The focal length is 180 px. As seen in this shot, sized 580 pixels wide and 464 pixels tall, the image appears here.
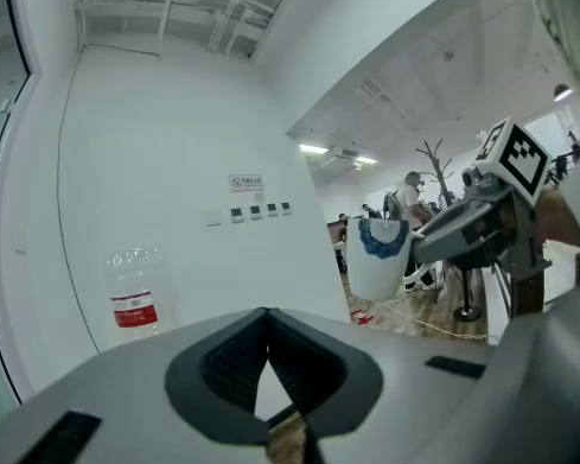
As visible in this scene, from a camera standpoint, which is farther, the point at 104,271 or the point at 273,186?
the point at 273,186

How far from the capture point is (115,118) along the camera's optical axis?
2.008 ft

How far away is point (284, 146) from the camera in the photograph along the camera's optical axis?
4.660 ft

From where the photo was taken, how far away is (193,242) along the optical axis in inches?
32.40

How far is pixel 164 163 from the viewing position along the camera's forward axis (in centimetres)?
78.5

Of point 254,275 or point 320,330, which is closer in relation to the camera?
point 320,330

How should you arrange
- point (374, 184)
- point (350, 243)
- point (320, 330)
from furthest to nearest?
point (374, 184)
point (350, 243)
point (320, 330)

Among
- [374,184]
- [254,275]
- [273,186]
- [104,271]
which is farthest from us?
[374,184]

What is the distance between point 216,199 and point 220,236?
216 mm

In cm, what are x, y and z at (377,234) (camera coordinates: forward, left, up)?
(18.2, -9.1, -0.3)

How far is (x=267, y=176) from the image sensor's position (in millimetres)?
1227

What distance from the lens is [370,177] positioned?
529.6cm

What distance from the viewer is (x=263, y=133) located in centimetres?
130.9

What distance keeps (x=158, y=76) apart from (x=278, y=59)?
1191mm

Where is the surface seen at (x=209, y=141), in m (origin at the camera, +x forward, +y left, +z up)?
(0.988, 0.504, 0.583)

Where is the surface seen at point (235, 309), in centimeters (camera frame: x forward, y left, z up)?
(89.0, 28.1, -41.9)

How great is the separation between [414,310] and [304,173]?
2012mm

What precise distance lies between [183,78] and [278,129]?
89.0 cm

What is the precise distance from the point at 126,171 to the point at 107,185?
0.122 meters

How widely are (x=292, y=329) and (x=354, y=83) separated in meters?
1.569

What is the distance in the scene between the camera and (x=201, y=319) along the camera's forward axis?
766mm

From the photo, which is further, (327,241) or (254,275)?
(327,241)

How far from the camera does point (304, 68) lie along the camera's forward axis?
1194 millimetres
